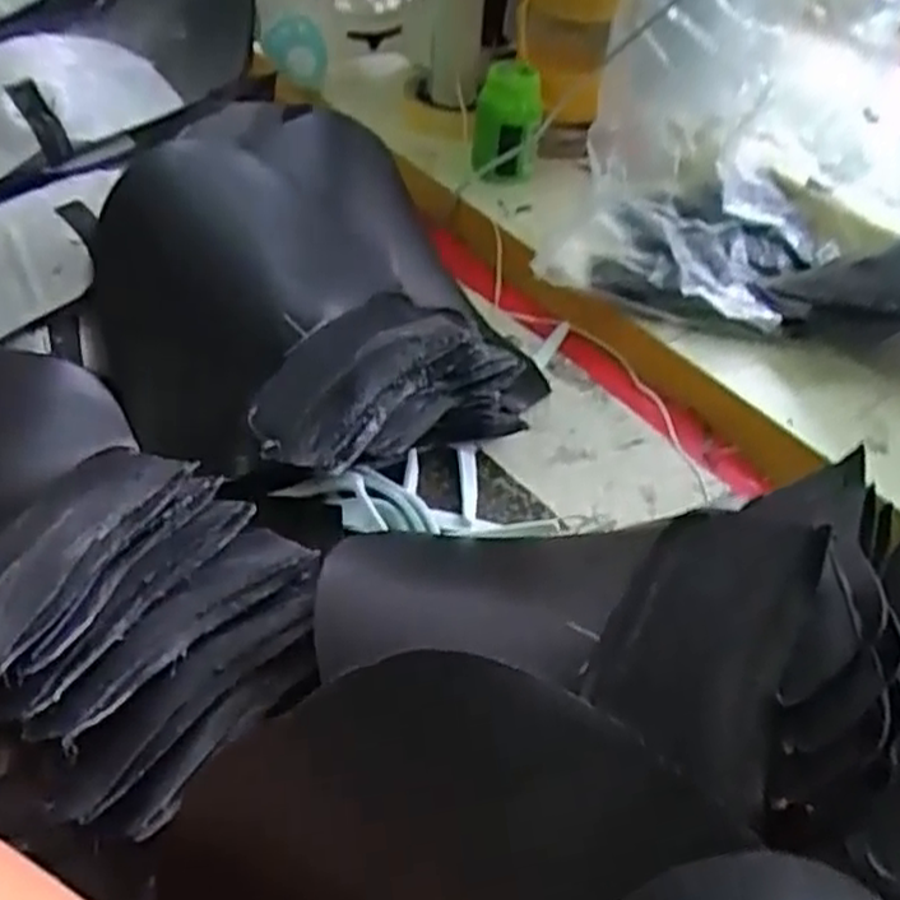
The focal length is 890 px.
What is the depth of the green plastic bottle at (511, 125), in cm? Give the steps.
Endpoints: (515, 58), (500, 178)
Actual size ≈ 8.8 cm
Size in the image = √((515 − 500)² + (178 − 58)²) = 121 px
Depth = focal length × actual size / size in the image = 890 × 8.8 / 121 = 64.7 cm
